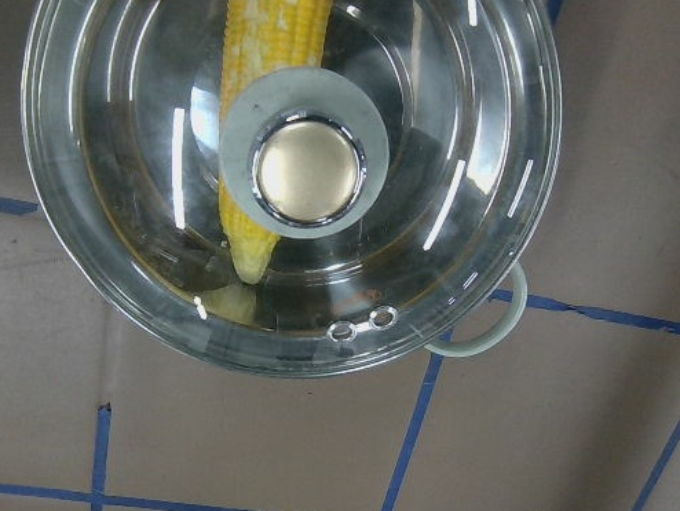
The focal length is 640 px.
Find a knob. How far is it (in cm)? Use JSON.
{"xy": [309, 170], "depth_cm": 23.5}
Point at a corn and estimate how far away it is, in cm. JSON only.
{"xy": [274, 39], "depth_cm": 30.5}
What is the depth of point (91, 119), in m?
0.298
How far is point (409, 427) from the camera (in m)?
0.527
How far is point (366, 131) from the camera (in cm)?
25.5
